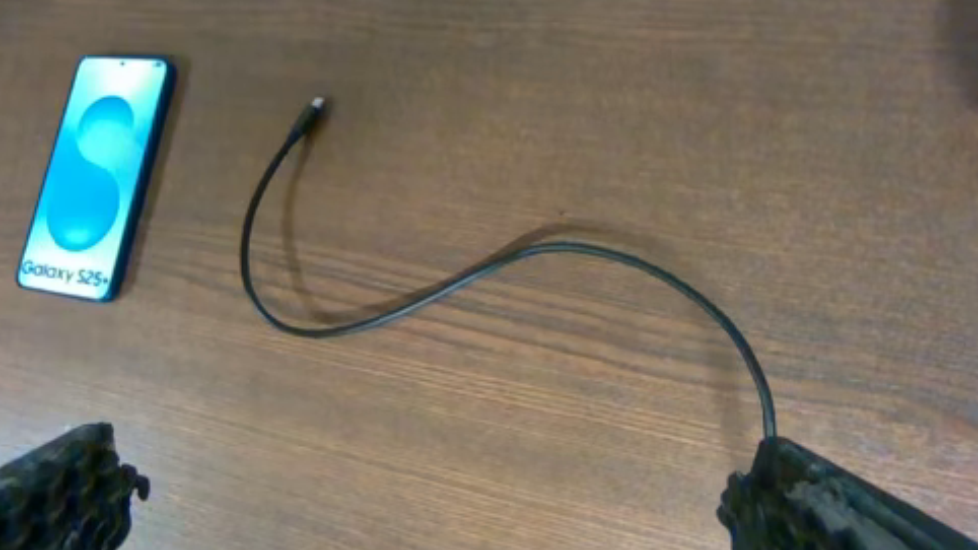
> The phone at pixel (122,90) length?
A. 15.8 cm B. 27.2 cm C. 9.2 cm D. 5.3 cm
A. 15.8 cm
